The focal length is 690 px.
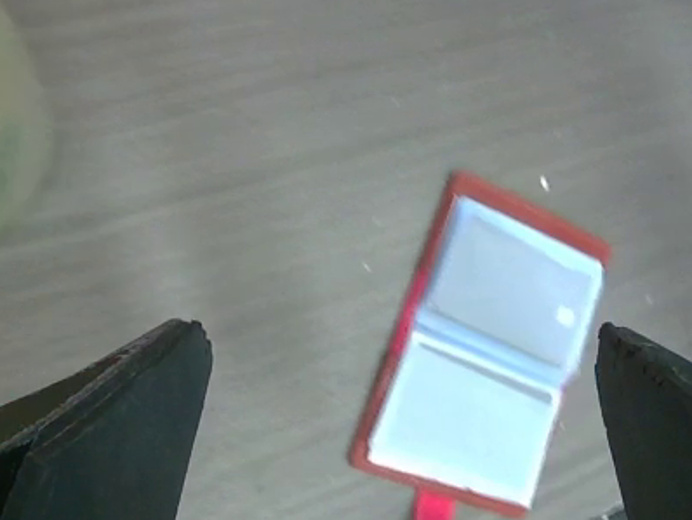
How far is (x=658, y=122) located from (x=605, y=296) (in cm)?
11.5

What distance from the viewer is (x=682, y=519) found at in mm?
97

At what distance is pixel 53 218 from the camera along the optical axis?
0.30 m

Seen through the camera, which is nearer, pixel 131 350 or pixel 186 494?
pixel 131 350

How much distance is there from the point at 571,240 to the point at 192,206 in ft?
0.67

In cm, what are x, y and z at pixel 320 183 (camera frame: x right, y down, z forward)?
(-1.2, -3.8, 33.8)

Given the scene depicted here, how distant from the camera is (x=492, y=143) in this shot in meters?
0.37

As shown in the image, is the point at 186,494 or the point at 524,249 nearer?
the point at 186,494

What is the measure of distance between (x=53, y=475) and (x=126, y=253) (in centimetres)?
23.4

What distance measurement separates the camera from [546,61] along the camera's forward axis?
0.38 metres

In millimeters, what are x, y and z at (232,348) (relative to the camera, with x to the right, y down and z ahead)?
(-52, 41, 323)

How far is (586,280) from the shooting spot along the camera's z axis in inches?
14.61

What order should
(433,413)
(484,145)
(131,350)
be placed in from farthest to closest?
(484,145) → (433,413) → (131,350)

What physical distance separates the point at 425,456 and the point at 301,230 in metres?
0.13

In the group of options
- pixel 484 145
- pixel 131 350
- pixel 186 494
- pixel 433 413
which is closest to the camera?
pixel 131 350

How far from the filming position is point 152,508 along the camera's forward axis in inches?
4.71

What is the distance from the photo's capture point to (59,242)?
305 mm

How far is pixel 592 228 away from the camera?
0.38 metres

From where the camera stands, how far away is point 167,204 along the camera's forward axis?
318 millimetres

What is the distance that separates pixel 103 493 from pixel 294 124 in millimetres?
256

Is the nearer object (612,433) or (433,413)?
(612,433)

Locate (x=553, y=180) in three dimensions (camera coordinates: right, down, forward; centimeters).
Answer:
(11.8, -4.5, 37.6)

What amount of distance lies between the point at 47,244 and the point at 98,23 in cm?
10.1
